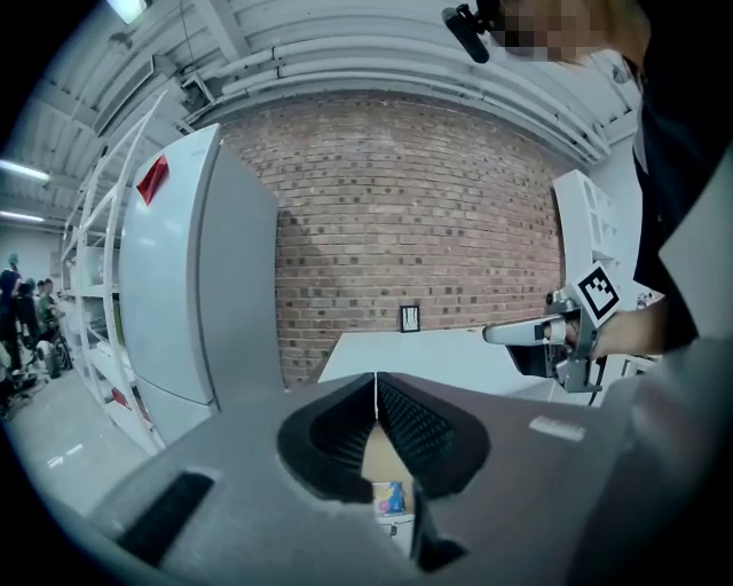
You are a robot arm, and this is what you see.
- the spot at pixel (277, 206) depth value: 82.7 cm
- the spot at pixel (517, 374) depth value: 39.9 cm
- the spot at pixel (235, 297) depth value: 53.4 cm
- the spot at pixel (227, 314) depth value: 48.8 cm
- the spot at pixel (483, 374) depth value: 44.2 cm
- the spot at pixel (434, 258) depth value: 95.2 cm
